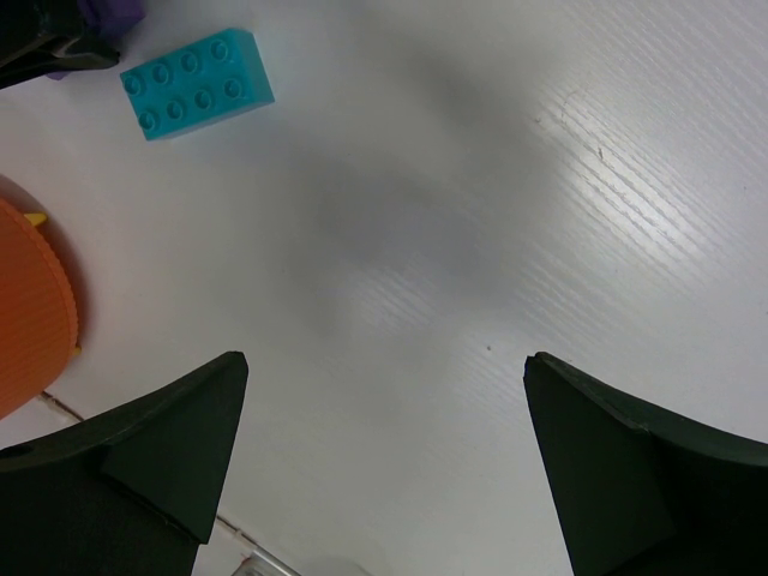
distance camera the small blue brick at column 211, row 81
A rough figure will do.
8in.
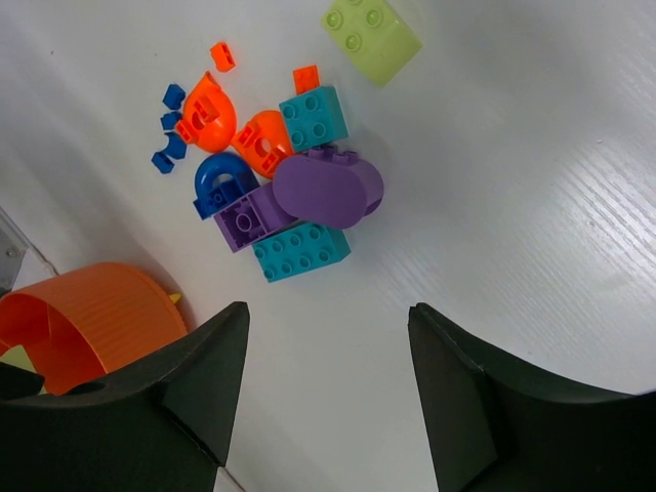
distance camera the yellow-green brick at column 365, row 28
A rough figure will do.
8in.
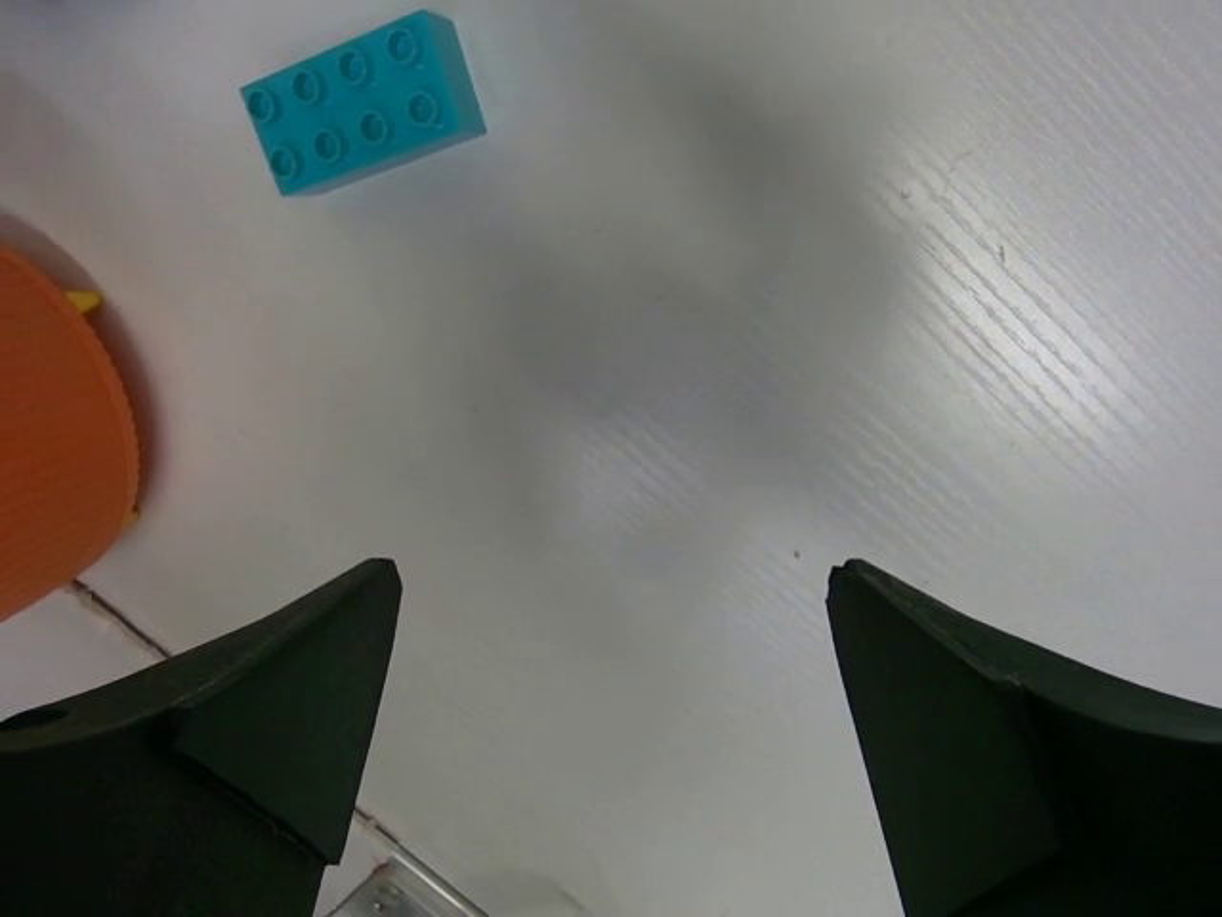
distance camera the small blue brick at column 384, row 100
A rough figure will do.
8in.
